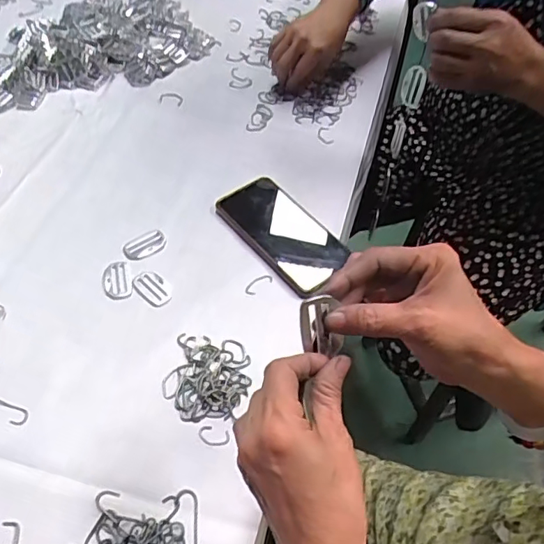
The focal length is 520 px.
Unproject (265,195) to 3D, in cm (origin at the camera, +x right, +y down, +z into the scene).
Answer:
(-0.8, -9.1, 63.1)

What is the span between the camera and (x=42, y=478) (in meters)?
0.429

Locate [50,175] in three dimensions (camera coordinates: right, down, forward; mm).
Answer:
(-271, -118, 645)

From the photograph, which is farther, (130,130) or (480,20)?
(130,130)

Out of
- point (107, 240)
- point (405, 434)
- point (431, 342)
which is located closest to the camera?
point (431, 342)

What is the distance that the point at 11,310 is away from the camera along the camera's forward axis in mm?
526

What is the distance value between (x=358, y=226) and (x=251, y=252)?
0.414m

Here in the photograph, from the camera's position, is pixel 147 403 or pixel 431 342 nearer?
pixel 431 342

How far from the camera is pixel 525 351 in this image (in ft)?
1.043

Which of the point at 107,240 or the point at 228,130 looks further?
the point at 228,130

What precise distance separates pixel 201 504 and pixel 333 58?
2.019ft

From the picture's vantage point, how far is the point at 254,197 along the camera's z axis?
2.054ft

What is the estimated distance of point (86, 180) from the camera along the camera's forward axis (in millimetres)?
643

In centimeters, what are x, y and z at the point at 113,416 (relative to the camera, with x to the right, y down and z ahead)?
(-14.3, 13.0, 46.4)

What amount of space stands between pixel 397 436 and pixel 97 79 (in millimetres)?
1005

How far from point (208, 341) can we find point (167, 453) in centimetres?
11.4

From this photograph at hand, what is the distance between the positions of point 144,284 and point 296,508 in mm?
342

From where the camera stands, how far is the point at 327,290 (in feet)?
1.026

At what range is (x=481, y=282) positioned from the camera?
68.4 cm

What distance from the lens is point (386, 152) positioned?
0.848m

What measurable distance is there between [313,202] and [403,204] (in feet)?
0.957

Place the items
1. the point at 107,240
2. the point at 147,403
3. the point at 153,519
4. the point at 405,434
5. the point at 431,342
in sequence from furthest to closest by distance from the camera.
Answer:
the point at 405,434 > the point at 107,240 > the point at 147,403 > the point at 153,519 > the point at 431,342

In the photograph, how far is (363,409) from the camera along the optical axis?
1.230 metres
